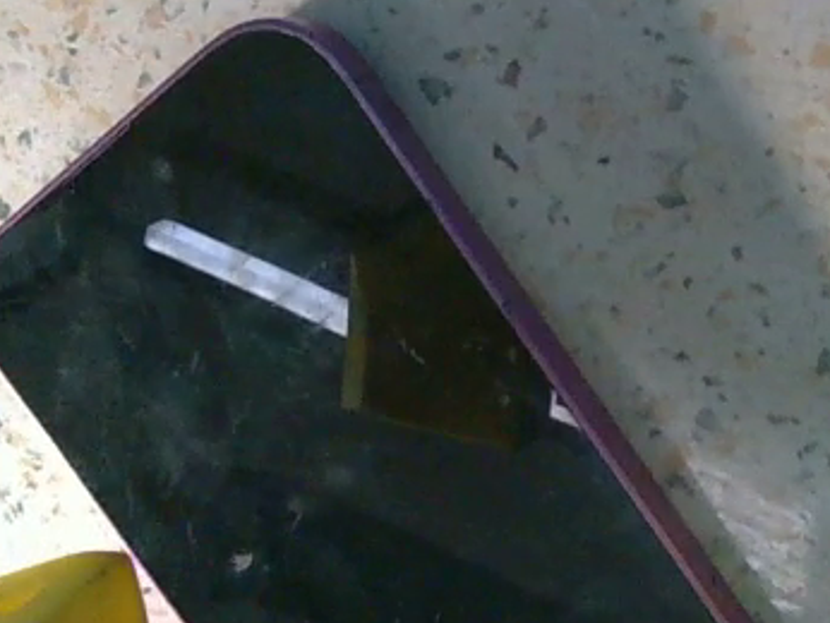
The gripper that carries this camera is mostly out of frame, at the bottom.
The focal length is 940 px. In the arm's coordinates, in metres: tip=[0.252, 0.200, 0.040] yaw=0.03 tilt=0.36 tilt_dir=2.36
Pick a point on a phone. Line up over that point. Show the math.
Phone: at (385, 485)
Spot straight below the gripper: (565, 497)
Offset right in the image: about -0.023 m
Offset up in the image: about -0.001 m
Image right, in the arm's axes = (cos(yaw), sin(yaw)) = (cos(0.03), sin(0.03)) = (1.000, 0.030)
Image up, in the arm's axes = (-sin(yaw), cos(yaw)) = (-0.030, 1.000)
Move = offset right * image right + offset up * image up = -0.023 * (1.000, 0.030) + (-0.001) * (-0.030, 1.000) = (-0.023, -0.002) m
Goal = tip + move = (0.252, 0.200) + (-0.023, -0.002) = (0.229, 0.198) m
Distance to move = sqrt((-0.023)^2 + (-0.002)^2) = 0.023 m
Lined up to begin with (within 0.02 m)? 0.023 >= 0.02, so no
